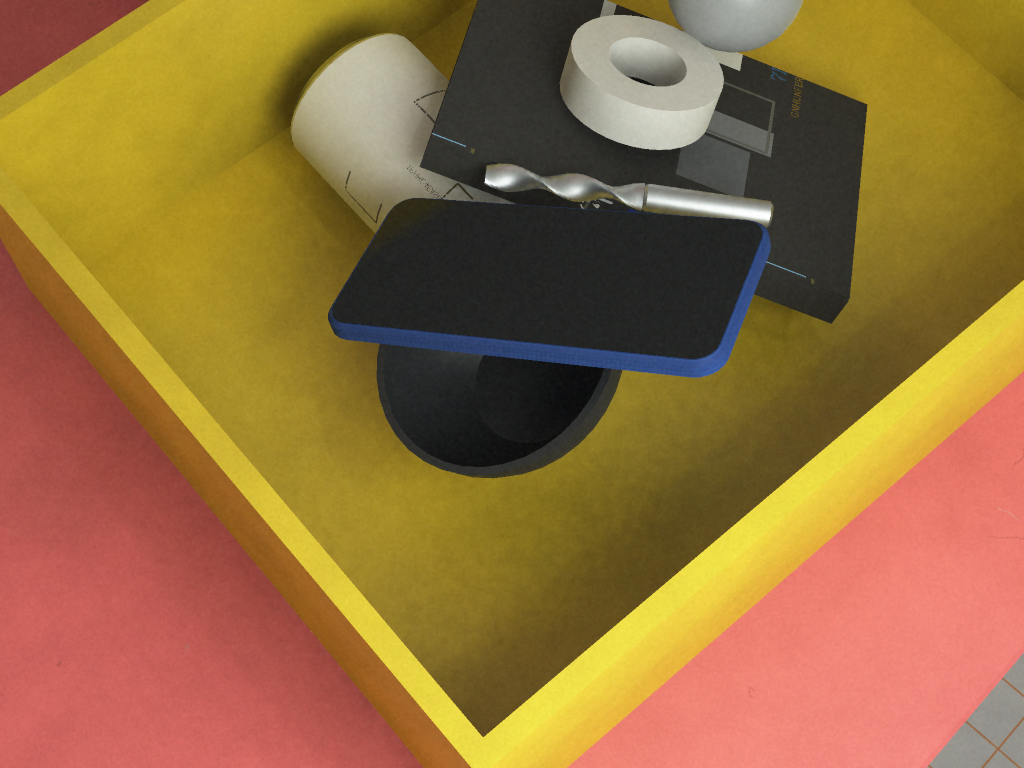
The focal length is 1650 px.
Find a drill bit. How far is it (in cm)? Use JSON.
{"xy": [632, 194], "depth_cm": 62.4}
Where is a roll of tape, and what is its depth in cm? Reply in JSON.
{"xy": [635, 102], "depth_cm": 63.1}
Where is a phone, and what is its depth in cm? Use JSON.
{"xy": [556, 285], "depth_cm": 56.9}
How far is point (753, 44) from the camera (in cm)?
66.4
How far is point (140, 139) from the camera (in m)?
0.663
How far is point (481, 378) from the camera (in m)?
0.639
